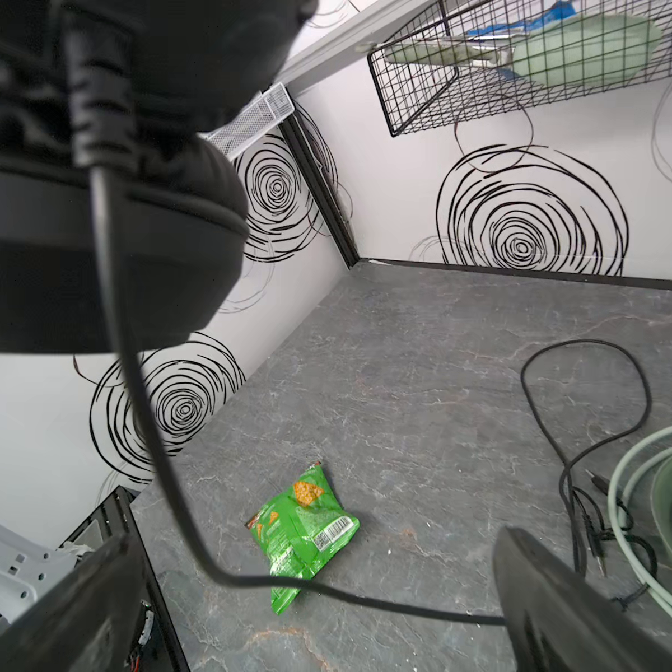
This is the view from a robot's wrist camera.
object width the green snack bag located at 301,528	10.6 centimetres
